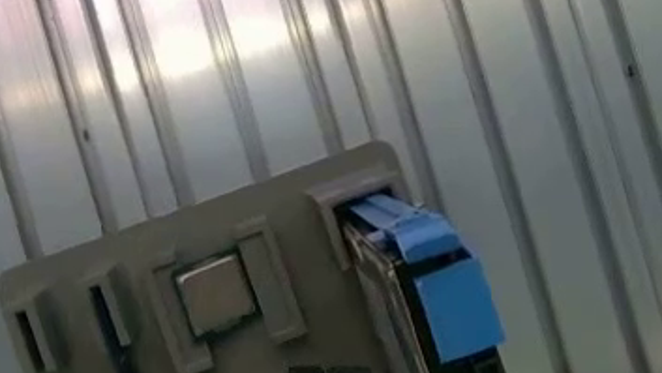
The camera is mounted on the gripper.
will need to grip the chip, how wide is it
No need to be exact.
Roughly 32 mm

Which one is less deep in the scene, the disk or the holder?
The disk

